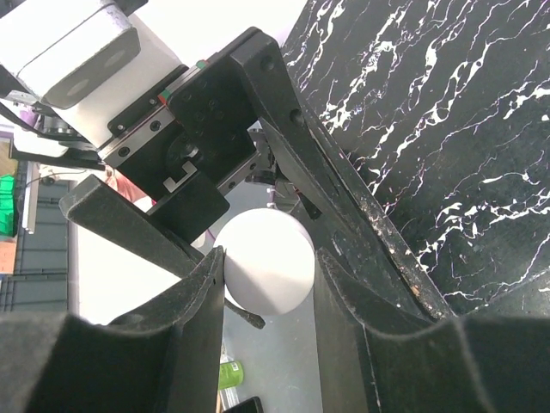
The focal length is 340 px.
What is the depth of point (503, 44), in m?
0.357
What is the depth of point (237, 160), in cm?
22.2
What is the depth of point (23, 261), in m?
2.157
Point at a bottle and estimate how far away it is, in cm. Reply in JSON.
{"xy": [232, 373], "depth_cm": 71.7}
